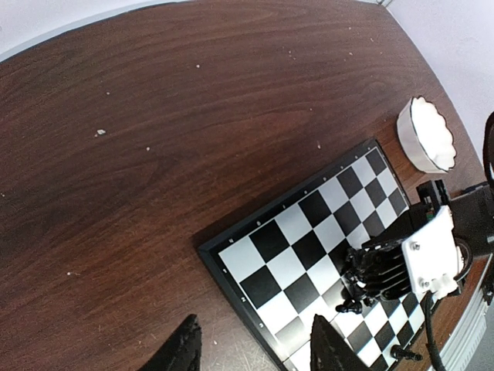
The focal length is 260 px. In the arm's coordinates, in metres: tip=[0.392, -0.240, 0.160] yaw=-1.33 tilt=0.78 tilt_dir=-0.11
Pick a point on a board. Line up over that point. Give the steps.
Board: pixel (285, 254)
Spot straight below the gripper: (205, 294)
Error right in the picture ≈ 0.074 m
Error up in the picture ≈ 0.040 m
Picture right, in the arm's axes = (cos(yaw), sin(yaw)) = (cos(-1.33), sin(-1.33)) = (0.238, -0.971)
Picture up, in the arm's axes = (-sin(yaw), cos(yaw)) = (0.971, 0.238)
Move = error right × picture right + error up × picture up = 0.074 × (0.238, -0.971) + 0.040 × (0.971, 0.238) = (0.056, -0.062) m
Target = tip + move = (0.392, -0.240) + (0.056, -0.062) = (0.448, -0.302) m
Length of the move = √(0.056² + (-0.062)²) = 0.084 m
Already lined up (within 0.02 m)? 0.084 ≥ 0.02, so no
